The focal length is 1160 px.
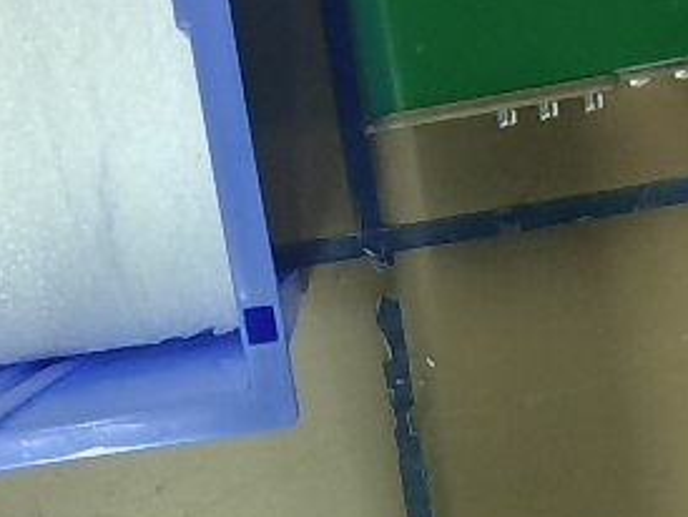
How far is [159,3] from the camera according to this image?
0.421 meters

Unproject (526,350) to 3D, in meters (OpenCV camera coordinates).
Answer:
(0.072, 0.036, 0.462)

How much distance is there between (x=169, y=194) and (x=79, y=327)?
5.9 cm

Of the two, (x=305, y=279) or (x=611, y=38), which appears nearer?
(x=611, y=38)

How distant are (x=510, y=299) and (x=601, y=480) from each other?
0.083 meters

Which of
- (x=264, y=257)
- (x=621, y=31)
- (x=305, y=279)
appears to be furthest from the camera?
(x=305, y=279)

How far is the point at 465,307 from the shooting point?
0.461m

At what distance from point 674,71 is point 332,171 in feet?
0.438

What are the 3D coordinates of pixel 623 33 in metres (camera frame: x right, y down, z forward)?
(0.089, -0.071, 0.381)

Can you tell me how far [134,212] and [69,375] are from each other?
0.064 metres

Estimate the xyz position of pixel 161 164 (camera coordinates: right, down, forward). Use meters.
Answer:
(-0.065, -0.033, 0.424)

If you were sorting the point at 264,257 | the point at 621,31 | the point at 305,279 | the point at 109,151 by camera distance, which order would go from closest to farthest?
1. the point at 264,257
2. the point at 621,31
3. the point at 109,151
4. the point at 305,279

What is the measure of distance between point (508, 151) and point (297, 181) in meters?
0.082

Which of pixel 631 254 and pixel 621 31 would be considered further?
pixel 631 254

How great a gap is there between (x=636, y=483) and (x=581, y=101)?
15.3cm

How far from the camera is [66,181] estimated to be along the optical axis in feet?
1.394

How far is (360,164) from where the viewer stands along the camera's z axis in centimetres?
45.7

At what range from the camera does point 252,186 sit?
32.5cm

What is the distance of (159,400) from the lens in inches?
13.14

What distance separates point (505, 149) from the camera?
1.502 ft

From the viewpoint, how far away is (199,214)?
16.73 inches

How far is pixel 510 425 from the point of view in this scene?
0.464 m
